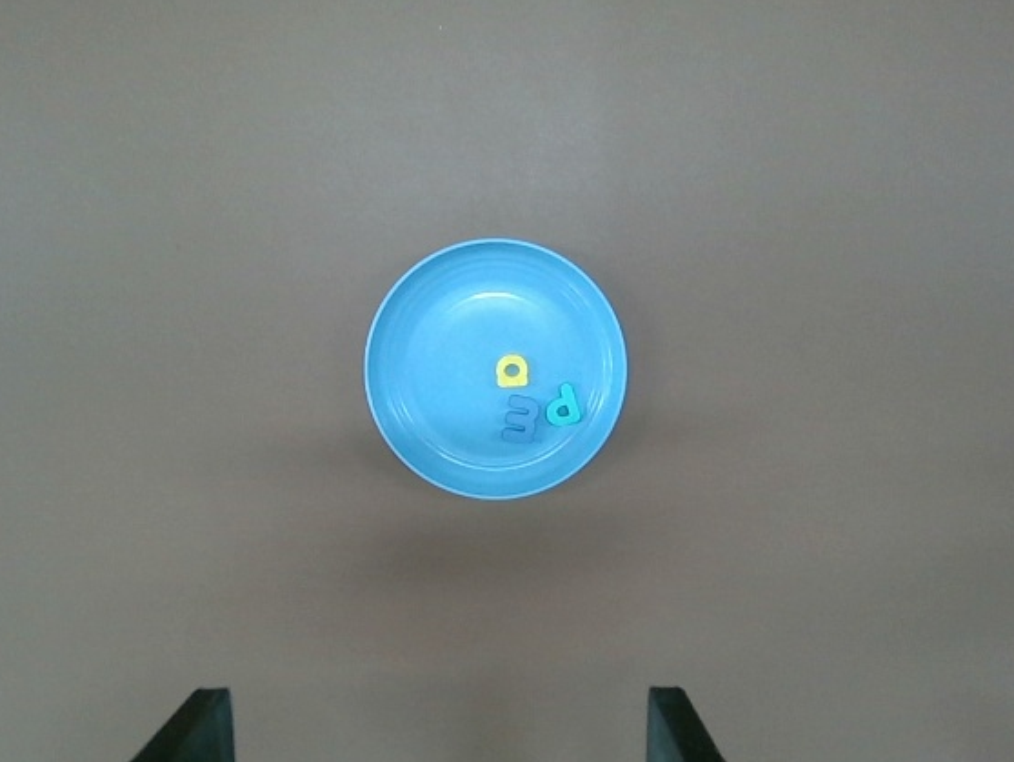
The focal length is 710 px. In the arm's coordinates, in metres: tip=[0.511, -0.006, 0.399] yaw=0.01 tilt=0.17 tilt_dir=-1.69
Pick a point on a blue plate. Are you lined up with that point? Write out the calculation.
Blue plate: at (495, 355)
Going straight down, the gripper lands at: (484, 384)
Gap right in the image ≈ 0.008 m
Gap up in the image ≈ 0.022 m
Image right, in the arm's axes = (cos(yaw), sin(yaw)) = (cos(0.01), sin(0.01)) = (1.000, 0.010)
Image up, in the arm's axes = (-sin(yaw), cos(yaw)) = (-0.010, 1.000)
Move = gap right * image right + gap up * image up = 0.008 * (1.000, 0.010) + 0.022 * (-0.010, 1.000) = (0.008, 0.022) m
Target = tip + move = (0.511, -0.006) + (0.008, 0.022) = (0.519, 0.016) m
Distance to move = sqrt(0.008^2 + 0.022^2) = 0.023 m
Lined up (within 0.02 m)? 0.023 >= 0.02, so no
